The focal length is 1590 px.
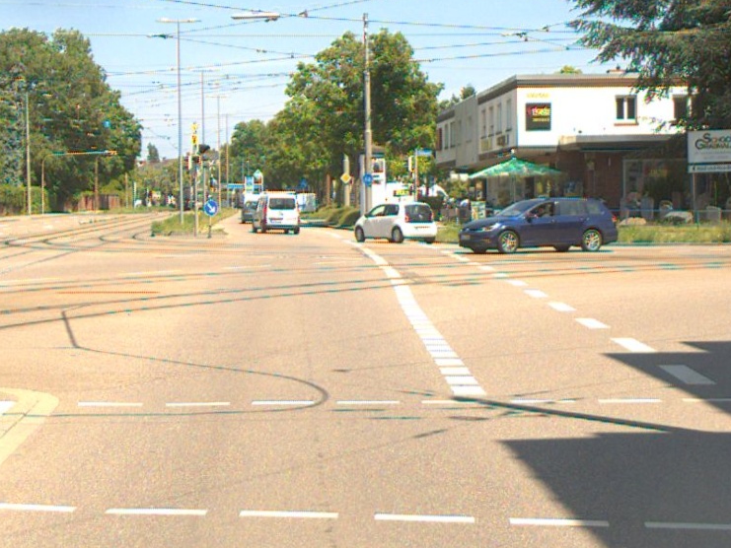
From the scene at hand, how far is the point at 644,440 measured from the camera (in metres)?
10.4

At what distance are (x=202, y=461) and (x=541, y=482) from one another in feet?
6.88

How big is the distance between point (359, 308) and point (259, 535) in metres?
14.7

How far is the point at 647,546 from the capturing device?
7361mm

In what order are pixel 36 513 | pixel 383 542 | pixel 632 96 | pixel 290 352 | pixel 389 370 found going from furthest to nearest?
pixel 632 96
pixel 290 352
pixel 389 370
pixel 36 513
pixel 383 542

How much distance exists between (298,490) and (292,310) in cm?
1331

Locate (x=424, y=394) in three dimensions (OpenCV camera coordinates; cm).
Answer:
(46, 91, 1264)

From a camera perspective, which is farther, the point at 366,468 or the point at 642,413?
the point at 642,413

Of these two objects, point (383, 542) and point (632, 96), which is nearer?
point (383, 542)

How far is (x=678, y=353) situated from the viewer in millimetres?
15799

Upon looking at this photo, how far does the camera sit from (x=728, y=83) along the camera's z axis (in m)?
66.5

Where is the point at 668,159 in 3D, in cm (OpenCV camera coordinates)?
(1407, -511, 7427)

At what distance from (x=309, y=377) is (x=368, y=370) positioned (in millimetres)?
759

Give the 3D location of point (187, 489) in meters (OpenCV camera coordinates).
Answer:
(-0.97, 1.12, 8.70)

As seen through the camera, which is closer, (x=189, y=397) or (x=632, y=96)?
(x=189, y=397)

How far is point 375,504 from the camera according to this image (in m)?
8.24

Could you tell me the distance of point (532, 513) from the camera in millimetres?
8063

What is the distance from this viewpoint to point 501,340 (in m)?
17.3

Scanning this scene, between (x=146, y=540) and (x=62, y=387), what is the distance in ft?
19.1

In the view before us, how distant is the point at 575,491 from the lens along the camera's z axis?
8.68 metres

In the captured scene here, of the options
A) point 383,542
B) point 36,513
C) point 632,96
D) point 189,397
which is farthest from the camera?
point 632,96

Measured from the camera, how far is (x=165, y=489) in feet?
28.5

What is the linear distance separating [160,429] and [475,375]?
147 inches
